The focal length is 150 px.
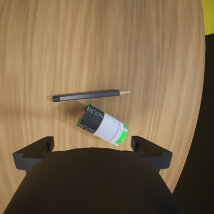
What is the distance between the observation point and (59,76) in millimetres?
192

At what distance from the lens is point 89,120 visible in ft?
0.582

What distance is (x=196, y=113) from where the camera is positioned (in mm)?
238

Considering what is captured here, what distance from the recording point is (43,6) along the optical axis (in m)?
0.165

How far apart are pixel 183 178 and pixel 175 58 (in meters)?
0.703

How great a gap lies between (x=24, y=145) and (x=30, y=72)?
11.6 cm

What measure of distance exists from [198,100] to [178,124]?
0.057m

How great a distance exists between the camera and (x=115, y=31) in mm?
189

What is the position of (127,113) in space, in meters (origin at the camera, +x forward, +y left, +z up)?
(0.218, -0.031, -0.010)

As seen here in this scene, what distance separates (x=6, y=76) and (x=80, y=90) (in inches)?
4.52

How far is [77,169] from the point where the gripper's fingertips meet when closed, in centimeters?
10.4

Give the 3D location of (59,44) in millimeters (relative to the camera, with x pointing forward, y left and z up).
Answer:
(182, 64, 86)

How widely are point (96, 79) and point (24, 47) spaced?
0.115 metres

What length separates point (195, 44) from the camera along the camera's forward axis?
21.1cm

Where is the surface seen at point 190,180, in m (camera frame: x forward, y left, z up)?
(0.594, -0.427, -0.363)

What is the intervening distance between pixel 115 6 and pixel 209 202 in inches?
29.26

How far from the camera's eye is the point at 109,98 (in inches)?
8.22

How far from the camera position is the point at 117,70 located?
0.202 metres

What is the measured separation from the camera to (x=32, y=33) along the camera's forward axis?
0.565 ft
